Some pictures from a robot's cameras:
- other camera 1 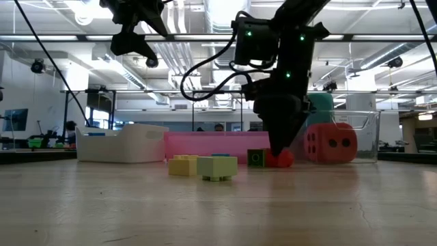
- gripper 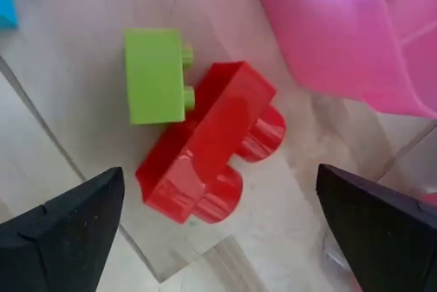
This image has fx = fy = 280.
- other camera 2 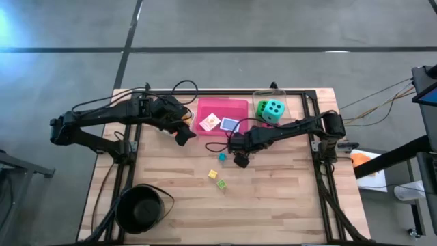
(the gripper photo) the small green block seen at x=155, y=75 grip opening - 0.8 inches
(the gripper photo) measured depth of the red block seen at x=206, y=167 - 4.1 inches
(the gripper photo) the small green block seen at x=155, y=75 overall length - 1.3 inches
